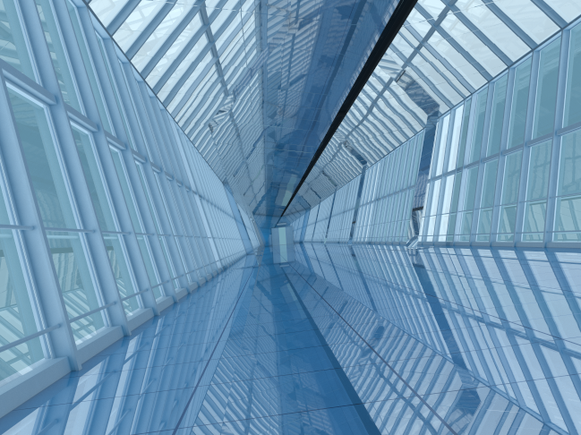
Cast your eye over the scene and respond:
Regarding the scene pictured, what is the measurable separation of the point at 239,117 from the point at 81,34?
23.7 ft

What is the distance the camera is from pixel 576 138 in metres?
33.3

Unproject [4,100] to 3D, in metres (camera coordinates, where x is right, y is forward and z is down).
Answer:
(-2.11, 5.78, -0.85)

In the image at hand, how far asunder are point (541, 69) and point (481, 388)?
35.4 meters

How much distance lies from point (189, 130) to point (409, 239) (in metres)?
7.96

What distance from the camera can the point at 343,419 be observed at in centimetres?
337

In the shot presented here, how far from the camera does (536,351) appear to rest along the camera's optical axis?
4323mm

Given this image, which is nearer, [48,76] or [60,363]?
[60,363]

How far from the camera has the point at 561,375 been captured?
3650 millimetres

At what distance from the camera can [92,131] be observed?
9.73 m

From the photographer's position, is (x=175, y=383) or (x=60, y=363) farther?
(x=60, y=363)

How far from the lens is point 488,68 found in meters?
19.1

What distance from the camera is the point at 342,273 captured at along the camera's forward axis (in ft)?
48.1

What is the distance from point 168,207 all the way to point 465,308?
389 inches

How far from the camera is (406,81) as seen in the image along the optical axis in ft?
56.1

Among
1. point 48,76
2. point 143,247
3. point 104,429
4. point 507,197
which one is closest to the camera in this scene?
point 104,429

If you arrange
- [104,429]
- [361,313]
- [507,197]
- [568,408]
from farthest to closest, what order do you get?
[507,197] → [361,313] → [104,429] → [568,408]

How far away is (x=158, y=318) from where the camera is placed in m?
9.36

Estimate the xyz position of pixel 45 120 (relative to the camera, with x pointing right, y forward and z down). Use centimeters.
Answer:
(-725, 2331, -285)

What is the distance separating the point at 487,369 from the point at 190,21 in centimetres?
936

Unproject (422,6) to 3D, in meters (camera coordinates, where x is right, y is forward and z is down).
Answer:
(1.84, 10.33, -2.84)

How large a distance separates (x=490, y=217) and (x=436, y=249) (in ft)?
48.5

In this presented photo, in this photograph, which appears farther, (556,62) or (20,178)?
(556,62)
